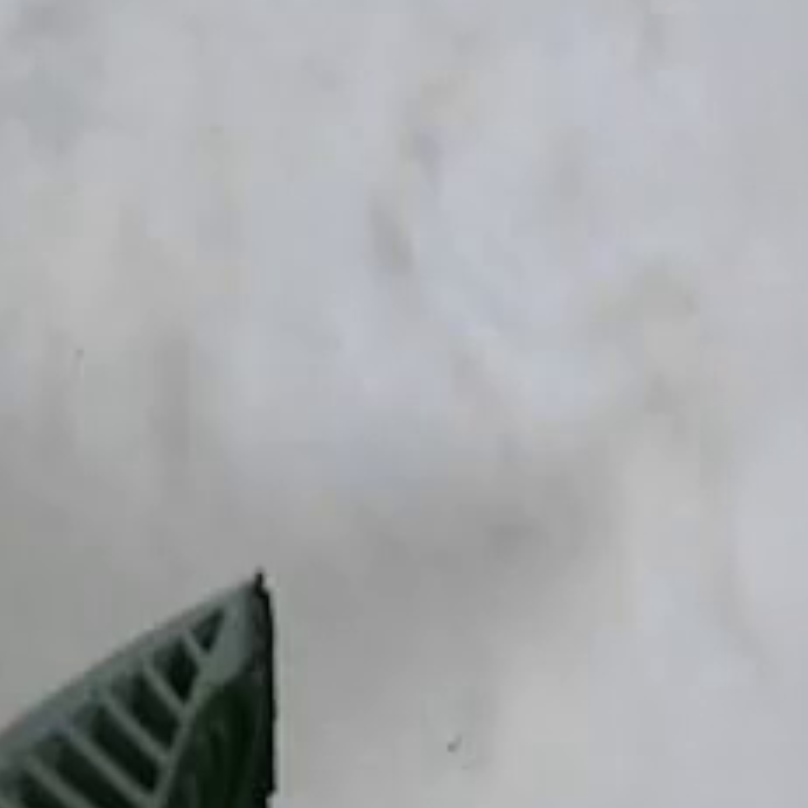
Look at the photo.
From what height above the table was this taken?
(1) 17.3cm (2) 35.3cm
1
